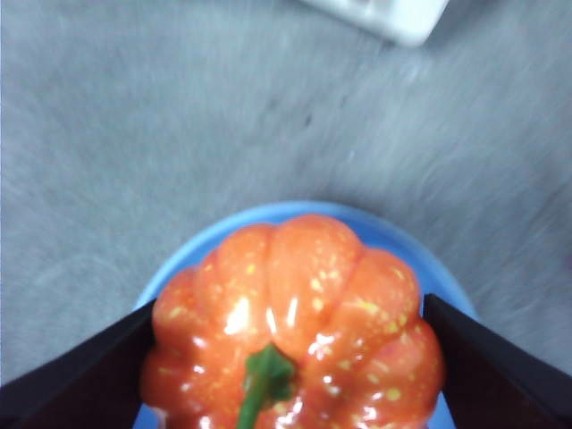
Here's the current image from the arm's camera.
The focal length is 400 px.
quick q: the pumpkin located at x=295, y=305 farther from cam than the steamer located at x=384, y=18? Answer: Nope
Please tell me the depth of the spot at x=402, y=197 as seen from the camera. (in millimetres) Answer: About 214 millimetres from the camera.
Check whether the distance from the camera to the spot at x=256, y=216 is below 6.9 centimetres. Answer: Nope
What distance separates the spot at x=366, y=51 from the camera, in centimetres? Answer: The camera is 23.2 centimetres from the spot at x=366, y=51.
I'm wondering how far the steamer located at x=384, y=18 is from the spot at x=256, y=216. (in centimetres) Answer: Straight line: 12.2 centimetres.
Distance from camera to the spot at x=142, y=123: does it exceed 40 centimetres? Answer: Nope
